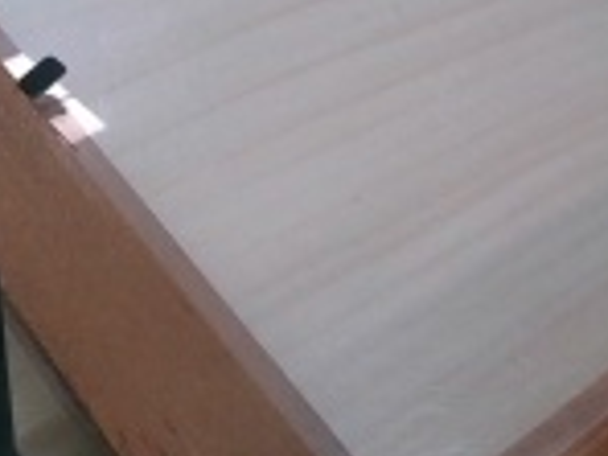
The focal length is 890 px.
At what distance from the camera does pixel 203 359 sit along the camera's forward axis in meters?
0.09

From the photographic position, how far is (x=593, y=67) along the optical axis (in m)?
0.21

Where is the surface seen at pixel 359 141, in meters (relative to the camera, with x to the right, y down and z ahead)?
(0.011, -0.017, 0.175)

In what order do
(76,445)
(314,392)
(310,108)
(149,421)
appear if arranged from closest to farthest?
1. (149,421)
2. (76,445)
3. (314,392)
4. (310,108)

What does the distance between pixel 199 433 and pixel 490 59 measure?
0.451 ft

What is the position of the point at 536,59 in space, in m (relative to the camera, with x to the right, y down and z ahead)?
(0.052, -0.038, 0.204)

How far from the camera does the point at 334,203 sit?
16.6 centimetres

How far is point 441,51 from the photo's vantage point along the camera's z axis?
19.6 centimetres

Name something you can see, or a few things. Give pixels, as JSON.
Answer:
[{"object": "clear pane", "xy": [458, 117]}]

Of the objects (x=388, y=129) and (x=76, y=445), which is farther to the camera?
(x=388, y=129)

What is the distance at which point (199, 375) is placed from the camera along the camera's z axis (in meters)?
0.09

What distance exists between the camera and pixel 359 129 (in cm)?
17.7

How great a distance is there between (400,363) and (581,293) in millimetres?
43

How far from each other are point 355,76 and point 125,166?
5.4 centimetres

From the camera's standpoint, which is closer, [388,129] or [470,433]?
[470,433]

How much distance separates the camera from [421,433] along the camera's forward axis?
0.15 m

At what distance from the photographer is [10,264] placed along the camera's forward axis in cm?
9.3

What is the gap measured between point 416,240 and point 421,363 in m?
0.03
